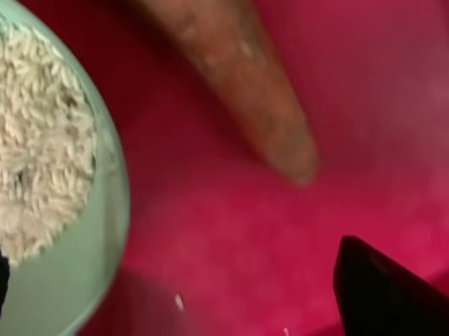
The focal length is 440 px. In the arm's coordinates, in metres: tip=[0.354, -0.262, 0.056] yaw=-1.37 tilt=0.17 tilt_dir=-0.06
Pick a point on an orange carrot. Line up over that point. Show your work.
Orange carrot: at (183, 10)
Spot straight below the gripper: (159, 150)
Gap right in the picture ≈ 0.005 m
Gap up in the picture ≈ 0.050 m
Picture right, in the arm's axes = (cos(yaw), sin(yaw)) = (cos(-1.37), sin(-1.37)) = (0.199, -0.980)
Picture up, in the arm's axes = (-sin(yaw), cos(yaw)) = (0.980, 0.199)
Move = gap right × picture right + gap up × picture up = 0.005 × (0.199, -0.980) + 0.050 × (0.980, 0.199) = (0.050, 0.005) m
New position = tip + move = (0.354, -0.262) + (0.050, 0.005) = (0.404, -0.257) m
Length of the move = √(0.050² + 0.005²) = 0.050 m
Lined up before the move (within 0.02 m)? 0.050 ≥ 0.02, so no
